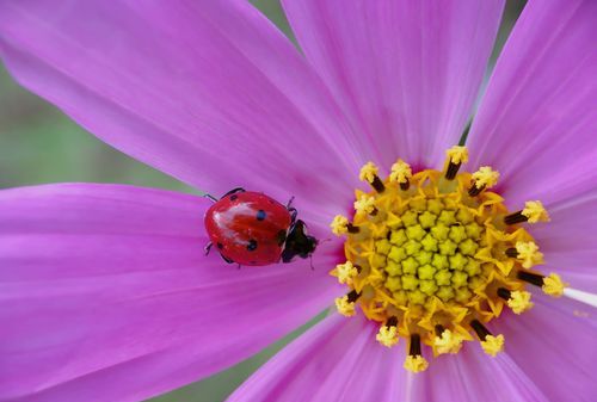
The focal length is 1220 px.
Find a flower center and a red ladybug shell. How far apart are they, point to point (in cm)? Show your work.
Flower center: at (438, 257), depth ≈ 7.9 cm
Red ladybug shell: at (248, 228), depth ≈ 7.6 cm
Difference across the image ≈ 1.2 cm
Depth difference = 7.9 - 7.6 = 0.3 cm
Distance = sqrt(difference across the image^2 + depth difference^2) = sqrt(1.2^2 + 0.3^2) = 1.2 cm
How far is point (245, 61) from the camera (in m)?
0.075
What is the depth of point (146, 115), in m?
0.075
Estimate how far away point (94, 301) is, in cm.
7.4
